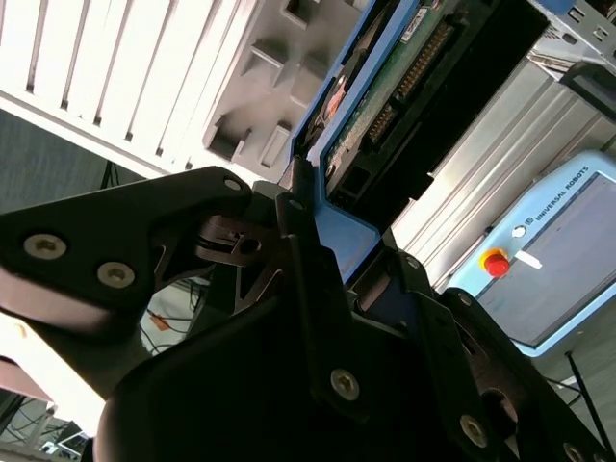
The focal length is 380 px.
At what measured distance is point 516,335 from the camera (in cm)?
58.2

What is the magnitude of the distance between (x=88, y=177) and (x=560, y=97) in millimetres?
1454

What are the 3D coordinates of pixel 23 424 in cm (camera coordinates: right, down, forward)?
(-151.5, 105.4, 201.9)

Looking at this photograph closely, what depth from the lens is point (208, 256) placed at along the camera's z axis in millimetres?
108

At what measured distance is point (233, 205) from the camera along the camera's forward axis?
0.355 ft

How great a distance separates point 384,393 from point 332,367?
0.015 metres

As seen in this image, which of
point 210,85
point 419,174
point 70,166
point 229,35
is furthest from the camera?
point 70,166

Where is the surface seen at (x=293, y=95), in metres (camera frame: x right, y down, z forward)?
(-0.016, -0.149, 0.429)

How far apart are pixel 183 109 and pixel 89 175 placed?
3.732 ft

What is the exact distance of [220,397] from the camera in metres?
0.063

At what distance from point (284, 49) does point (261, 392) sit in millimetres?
409

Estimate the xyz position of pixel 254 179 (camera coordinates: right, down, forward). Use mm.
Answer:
(-68, -63, 495)

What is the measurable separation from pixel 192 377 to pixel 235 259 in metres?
0.051

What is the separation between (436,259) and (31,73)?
567 millimetres

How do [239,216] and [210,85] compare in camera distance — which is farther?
[210,85]

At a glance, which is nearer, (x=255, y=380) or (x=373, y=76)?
(x=255, y=380)

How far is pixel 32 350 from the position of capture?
68 mm

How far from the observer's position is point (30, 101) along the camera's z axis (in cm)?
45.1

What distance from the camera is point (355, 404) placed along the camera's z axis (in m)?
0.066

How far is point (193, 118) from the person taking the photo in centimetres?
45.8

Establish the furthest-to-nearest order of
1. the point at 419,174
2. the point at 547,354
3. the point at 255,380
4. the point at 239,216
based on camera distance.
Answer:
the point at 547,354
the point at 419,174
the point at 239,216
the point at 255,380

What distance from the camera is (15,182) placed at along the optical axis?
141.6 centimetres

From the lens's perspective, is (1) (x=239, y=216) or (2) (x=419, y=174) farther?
(2) (x=419, y=174)
